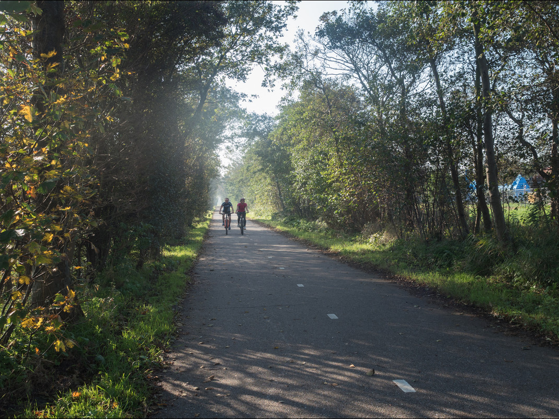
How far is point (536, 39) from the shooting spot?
8.36 metres

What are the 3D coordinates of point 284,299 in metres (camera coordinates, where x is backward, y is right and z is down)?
(-7.77, 0.09, 1.72)

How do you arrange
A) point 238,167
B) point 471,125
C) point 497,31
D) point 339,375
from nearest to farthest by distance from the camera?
point 339,375, point 497,31, point 471,125, point 238,167

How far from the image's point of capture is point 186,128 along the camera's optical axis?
1287cm

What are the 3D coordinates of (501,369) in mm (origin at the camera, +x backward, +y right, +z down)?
(-4345, 2360, 1698)

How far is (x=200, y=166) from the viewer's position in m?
19.9

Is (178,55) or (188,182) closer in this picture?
(178,55)

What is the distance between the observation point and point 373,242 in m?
14.3

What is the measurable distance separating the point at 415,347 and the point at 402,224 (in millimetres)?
8546

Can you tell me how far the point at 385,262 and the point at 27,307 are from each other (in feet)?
29.4

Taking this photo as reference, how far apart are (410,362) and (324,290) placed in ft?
13.0

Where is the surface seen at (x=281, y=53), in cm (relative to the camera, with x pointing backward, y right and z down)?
(-1860, 9, -716)

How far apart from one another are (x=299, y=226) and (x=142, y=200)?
17.1 meters

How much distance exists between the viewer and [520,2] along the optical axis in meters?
7.46

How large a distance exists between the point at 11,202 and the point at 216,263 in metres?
8.96

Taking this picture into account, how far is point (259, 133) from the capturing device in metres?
38.1

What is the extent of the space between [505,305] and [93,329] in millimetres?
6094

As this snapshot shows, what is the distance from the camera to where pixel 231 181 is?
2866 inches

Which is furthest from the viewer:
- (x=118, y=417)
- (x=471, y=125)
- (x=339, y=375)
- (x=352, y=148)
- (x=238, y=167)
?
(x=238, y=167)

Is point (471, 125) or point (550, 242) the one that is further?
point (471, 125)

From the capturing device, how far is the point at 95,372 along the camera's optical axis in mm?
4564

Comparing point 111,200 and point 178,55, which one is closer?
point 111,200

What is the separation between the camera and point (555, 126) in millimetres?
8448
